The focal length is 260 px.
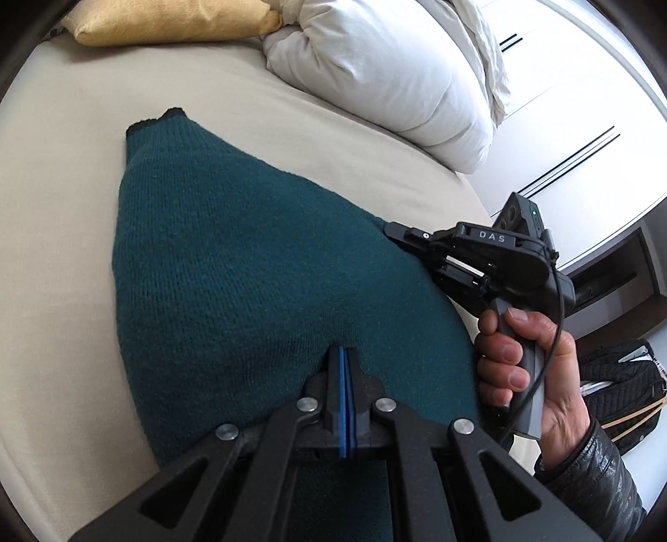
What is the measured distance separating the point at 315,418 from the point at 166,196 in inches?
3.96

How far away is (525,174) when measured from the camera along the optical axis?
106.2 cm

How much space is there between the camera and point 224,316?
8.3 cm

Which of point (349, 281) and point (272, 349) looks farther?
point (349, 281)

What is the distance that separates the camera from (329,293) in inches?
4.71

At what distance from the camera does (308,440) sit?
2.67 inches

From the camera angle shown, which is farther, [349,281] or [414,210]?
[414,210]

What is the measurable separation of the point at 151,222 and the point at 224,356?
5.8 cm

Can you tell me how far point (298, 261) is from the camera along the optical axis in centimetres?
11.5

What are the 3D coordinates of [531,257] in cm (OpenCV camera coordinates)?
(13.2, -2.0, 13.4)

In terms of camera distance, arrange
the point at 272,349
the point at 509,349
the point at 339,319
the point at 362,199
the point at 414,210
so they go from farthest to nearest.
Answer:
the point at 414,210
the point at 362,199
the point at 509,349
the point at 339,319
the point at 272,349

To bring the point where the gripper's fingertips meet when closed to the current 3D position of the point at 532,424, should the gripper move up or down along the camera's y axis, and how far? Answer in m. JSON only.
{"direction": "down", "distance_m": 0.067}

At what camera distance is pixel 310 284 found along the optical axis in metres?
0.114

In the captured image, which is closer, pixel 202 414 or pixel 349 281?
pixel 202 414

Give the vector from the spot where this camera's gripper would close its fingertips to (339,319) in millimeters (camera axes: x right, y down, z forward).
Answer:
(2, -19, -10)

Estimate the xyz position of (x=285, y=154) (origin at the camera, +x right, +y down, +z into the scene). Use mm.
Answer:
(-36, -95, 164)

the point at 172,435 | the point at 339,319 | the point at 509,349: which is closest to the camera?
the point at 172,435

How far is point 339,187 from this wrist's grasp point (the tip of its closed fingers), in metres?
0.123

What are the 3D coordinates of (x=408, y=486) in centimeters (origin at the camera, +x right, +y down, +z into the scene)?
(1.7, 4.6, 4.4)

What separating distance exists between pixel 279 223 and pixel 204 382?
0.250 ft

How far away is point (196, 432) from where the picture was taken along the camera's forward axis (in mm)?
66

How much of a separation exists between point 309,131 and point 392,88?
152mm

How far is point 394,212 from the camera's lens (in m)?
0.226

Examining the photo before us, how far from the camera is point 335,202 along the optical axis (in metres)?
0.153

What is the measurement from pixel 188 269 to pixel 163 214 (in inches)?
0.99

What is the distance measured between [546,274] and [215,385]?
20.1cm

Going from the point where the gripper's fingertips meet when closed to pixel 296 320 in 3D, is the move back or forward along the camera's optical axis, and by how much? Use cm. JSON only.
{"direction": "back", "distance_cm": 2.8}
